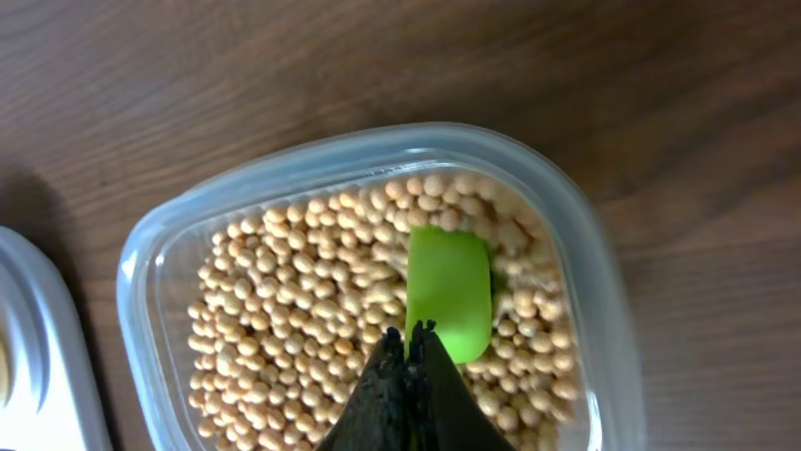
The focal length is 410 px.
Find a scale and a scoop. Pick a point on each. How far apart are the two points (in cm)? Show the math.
Scale: at (51, 412), depth ≈ 26.5 cm
Scoop: at (448, 298), depth ≈ 11.1 cm
Difference across the image ≈ 26.3 cm
Depth difference = 26.5 − 11.1 = 15.4 cm
Distance = √(difference across the image² + depth difference²) = √(26.3² + 15.4²) = 30.5 cm
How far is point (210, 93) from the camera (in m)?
0.21
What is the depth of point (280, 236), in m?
0.14
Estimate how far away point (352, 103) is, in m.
0.18
